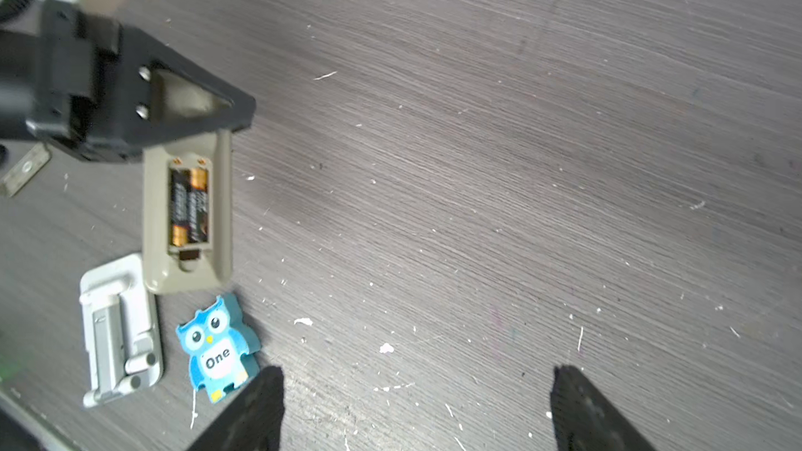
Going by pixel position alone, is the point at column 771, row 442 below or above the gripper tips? below
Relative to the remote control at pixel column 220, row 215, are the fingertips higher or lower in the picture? lower
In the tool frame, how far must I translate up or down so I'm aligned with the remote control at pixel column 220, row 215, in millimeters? 49 millimeters down
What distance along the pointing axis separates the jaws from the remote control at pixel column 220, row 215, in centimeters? 15.0 centimeters
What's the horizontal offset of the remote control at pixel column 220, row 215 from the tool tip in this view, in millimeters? 130 millimeters left
